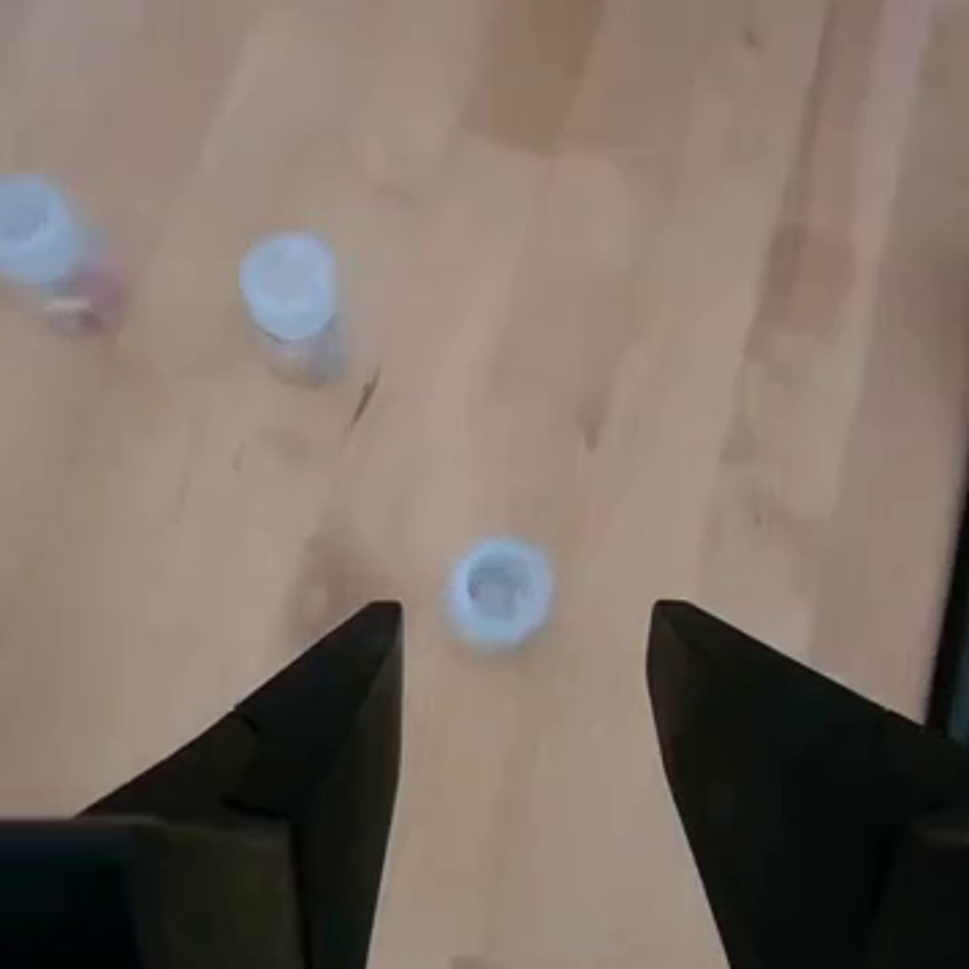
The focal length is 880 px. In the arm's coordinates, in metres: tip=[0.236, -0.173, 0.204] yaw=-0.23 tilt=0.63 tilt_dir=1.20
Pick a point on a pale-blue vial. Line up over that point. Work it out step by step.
Pale-blue vial: at (503, 590)
Going straight down, the gripper lands at: (412, 710)
Gap right in the image ~ 0.025 m
Gap up in the image ~ 0.035 m
Image right, in the arm's axes = (cos(yaw), sin(yaw)) = (cos(-0.23), sin(-0.23)) = (0.974, -0.228)
Image up, in the arm's axes = (-sin(yaw), cos(yaw)) = (0.228, 0.974)
Move = gap right * image right + gap up * image up = 0.025 * (0.974, -0.228) + 0.035 * (0.228, 0.974) = (0.032, 0.028) m
New position = tip + move = (0.236, -0.173) + (0.032, 0.028) = (0.268, -0.145) m
Length of the move = sqrt(0.032**2 + 0.028**2) = 0.043 m
Lined up already (within 0.02 m)? 0.043 >= 0.02, so no
